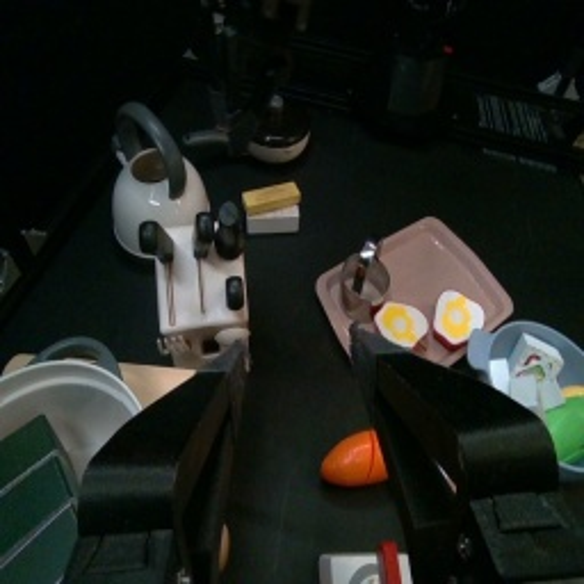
(1) What depth does the camera see the carrot @ (x=352, y=459) at in centimetres?
Solution: 31.3
(2) Would you say the kettle @ (x=151, y=195) is behind the point at (x=407, y=131), depth-wise, from the camera's view? Answer yes or no.
Solution: no
(3) I need to know: is the blue bowl @ (x=537, y=368) over 20 centimetres from the camera? Answer yes or no.
Solution: yes
(4) Please verify whether the lens is less than 90 centimetres from the pink tray @ (x=434, y=263). Answer yes or no.
Solution: yes
(5) how far away is the point at (x=487, y=208) from the camera in this shot
In centimetres, please.
Solution: 54.5
(6) Which is closer to where the photo was taken from, the point at (x=288, y=448) or the point at (x=28, y=272)?
Solution: point at (x=288, y=448)
(7) Determine the additional camera distance of the point at (x=345, y=190) over the point at (x=195, y=263). In centimetres, please.
Solution: 25.8
(8) How far is the point at (x=39, y=258) from me, looking through this camera in centimetres?
Solution: 42.8
